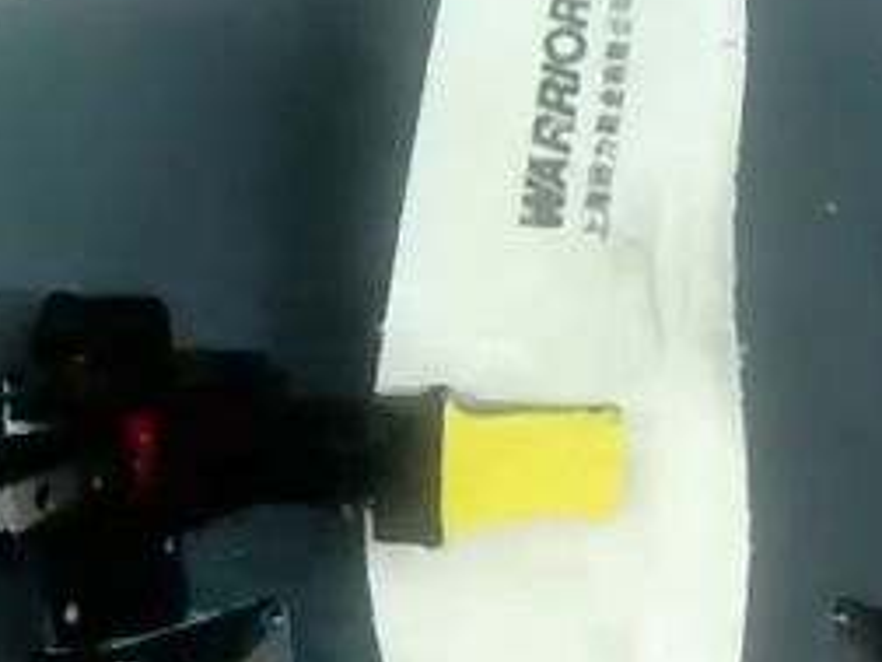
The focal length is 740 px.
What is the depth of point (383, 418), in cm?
13.1
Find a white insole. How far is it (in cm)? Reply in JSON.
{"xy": [558, 653], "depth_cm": 15.5}
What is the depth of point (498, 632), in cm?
15.5
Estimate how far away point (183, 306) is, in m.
0.35
